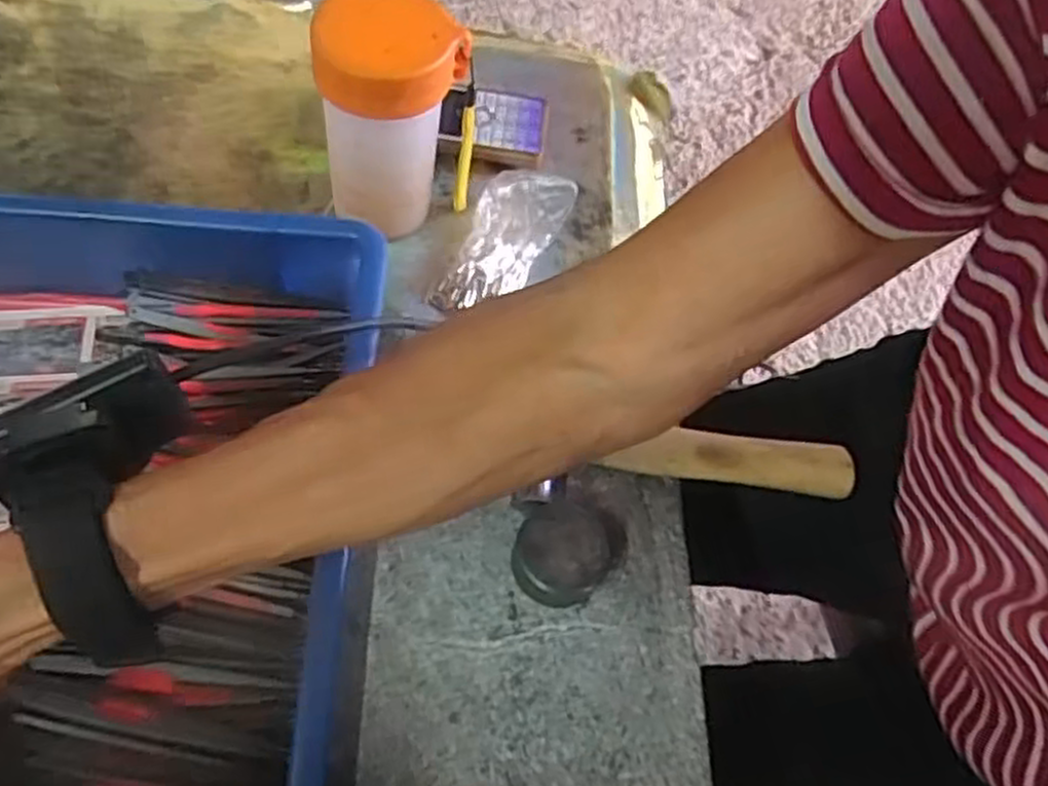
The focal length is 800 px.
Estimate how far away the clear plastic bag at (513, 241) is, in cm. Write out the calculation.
Edges: (531, 171), (465, 308)
Actual size ≈ 9.3 cm
Size in pixels = √((531 - 465)² + (308 - 171)²) = 152 px
Depth = focal length · actual size / size in pixels = 800 · 9.3 / 152 = 48.9 cm
